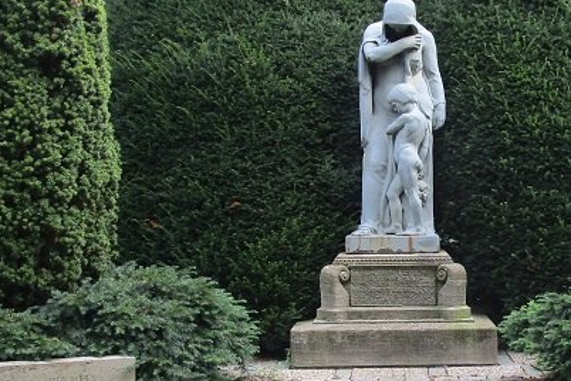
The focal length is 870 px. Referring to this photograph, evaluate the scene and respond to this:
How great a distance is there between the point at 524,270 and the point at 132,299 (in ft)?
14.4

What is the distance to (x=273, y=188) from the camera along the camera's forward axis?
9.12 meters

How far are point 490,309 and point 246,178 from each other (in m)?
2.92

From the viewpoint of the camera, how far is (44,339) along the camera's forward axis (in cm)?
574

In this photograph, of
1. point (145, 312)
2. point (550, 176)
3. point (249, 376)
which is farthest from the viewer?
point (550, 176)

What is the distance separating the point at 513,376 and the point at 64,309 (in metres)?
3.39

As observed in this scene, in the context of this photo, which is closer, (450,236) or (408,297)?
(408,297)

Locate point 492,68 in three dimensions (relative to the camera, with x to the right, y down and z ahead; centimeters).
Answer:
(218, -128, 904)

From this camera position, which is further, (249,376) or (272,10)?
(272,10)

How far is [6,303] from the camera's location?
6.26m

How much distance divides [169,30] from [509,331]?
4946 mm

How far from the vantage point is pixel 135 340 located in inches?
230

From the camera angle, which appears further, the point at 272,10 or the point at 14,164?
the point at 272,10

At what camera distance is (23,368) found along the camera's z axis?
5522 millimetres

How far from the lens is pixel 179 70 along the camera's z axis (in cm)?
930

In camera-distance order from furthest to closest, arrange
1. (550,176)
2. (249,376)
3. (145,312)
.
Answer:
1. (550,176)
2. (249,376)
3. (145,312)

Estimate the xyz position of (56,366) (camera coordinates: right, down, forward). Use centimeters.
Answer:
(-139, 108, 556)

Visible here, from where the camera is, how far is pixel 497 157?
29.3 feet

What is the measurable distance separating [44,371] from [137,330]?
0.62m

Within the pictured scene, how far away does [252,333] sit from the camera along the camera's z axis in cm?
668

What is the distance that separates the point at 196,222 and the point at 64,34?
310cm

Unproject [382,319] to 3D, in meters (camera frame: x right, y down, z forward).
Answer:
(0.88, 1.15, 7.74)

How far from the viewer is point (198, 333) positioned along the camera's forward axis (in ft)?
20.6
